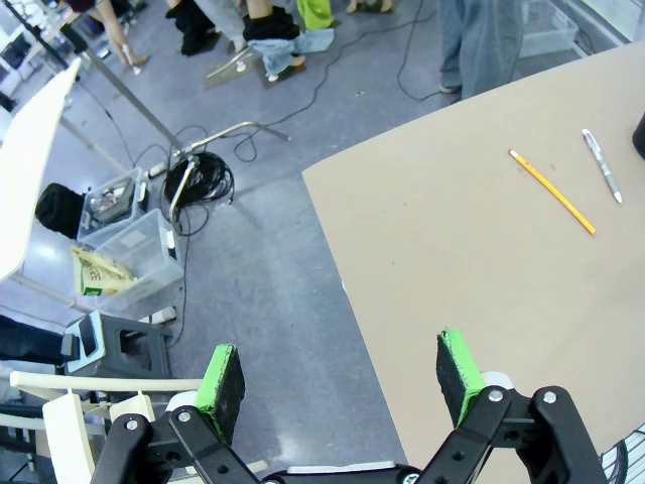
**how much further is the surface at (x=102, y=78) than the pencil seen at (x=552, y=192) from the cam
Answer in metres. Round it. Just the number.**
2.7

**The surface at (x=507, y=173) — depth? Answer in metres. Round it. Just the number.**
0.5

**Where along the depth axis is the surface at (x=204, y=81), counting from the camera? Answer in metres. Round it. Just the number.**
2.4

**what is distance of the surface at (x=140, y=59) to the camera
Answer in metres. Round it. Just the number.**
2.8

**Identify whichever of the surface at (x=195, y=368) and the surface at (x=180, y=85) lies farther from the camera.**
surface at (x=180, y=85)

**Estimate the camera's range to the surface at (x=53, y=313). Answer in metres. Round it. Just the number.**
2.0

